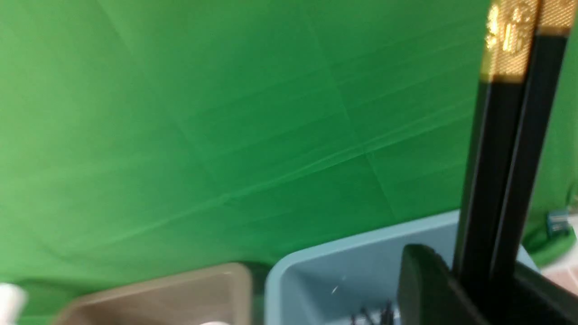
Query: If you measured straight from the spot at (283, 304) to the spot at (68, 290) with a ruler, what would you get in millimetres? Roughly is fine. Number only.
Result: 230
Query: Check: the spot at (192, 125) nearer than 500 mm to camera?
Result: Yes.
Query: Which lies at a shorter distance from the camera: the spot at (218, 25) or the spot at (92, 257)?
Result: spot at (218, 25)
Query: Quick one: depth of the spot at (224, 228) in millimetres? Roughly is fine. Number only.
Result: 383
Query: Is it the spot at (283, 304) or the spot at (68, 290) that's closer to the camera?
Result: spot at (283, 304)
